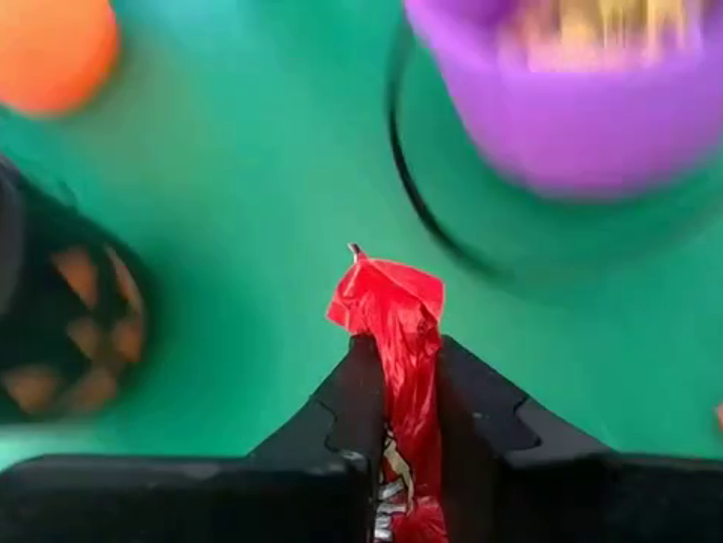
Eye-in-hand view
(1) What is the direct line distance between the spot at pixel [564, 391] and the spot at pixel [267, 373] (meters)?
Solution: 0.175 m
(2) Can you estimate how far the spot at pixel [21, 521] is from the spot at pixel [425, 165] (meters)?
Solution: 0.310 m
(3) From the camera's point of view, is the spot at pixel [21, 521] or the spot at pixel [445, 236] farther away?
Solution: The spot at pixel [445, 236]
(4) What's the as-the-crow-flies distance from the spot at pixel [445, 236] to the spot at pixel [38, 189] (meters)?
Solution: 0.247 m
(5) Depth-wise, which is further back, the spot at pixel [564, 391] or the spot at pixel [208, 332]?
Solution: The spot at pixel [208, 332]
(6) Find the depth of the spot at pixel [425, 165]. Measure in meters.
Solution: 0.324 m
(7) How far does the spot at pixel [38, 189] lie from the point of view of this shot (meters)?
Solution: 0.280 m
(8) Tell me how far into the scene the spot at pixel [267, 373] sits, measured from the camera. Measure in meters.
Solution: 0.312 m
